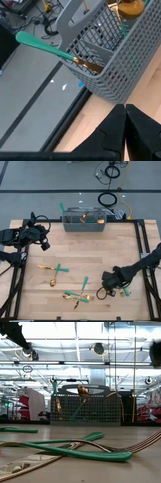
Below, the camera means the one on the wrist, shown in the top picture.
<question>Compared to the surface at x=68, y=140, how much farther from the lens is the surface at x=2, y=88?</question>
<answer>66.7 inches</answer>
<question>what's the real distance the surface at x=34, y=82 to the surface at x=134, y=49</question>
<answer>65.8 inches</answer>
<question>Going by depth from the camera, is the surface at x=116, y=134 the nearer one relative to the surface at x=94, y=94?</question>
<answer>yes</answer>
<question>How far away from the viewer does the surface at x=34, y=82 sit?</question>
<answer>76.3 inches</answer>
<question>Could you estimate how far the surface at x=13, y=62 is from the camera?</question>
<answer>90.2 inches</answer>
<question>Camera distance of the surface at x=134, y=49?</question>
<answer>14.1 inches</answer>
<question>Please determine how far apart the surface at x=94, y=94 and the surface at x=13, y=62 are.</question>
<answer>78.7 inches</answer>
